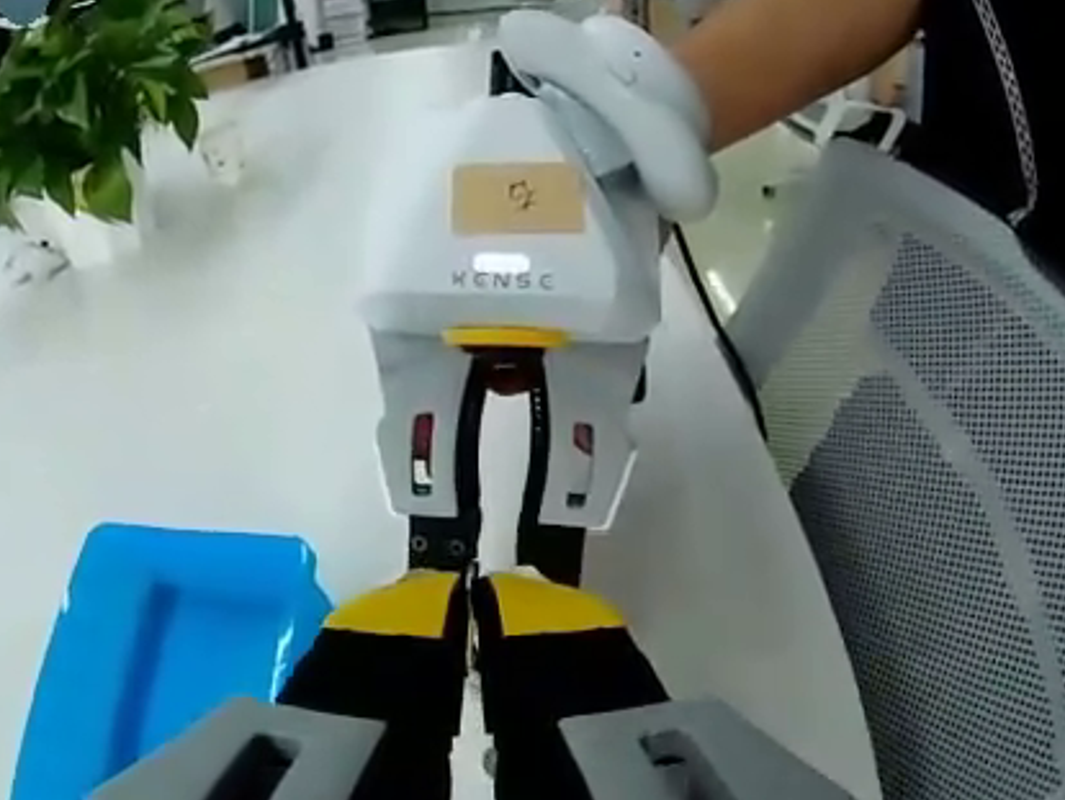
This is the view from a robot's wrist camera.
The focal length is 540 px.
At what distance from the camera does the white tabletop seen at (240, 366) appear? around 0.38m
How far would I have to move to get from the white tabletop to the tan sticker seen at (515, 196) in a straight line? around 0.33m
